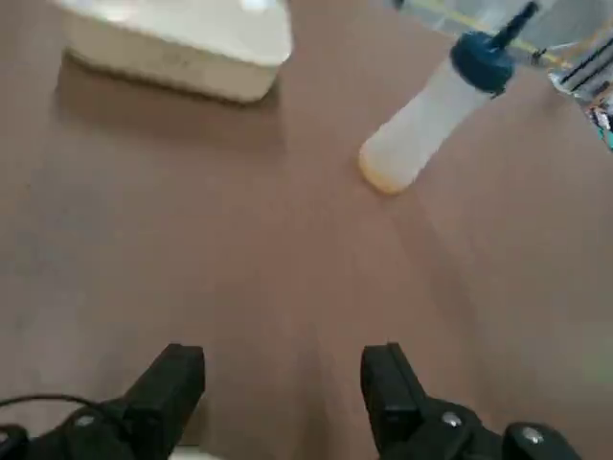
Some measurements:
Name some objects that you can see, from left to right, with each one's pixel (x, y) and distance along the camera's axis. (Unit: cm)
- white rectangular container: [237, 50], 31.8 cm
- white squeeze bottle: [478, 68], 27.0 cm

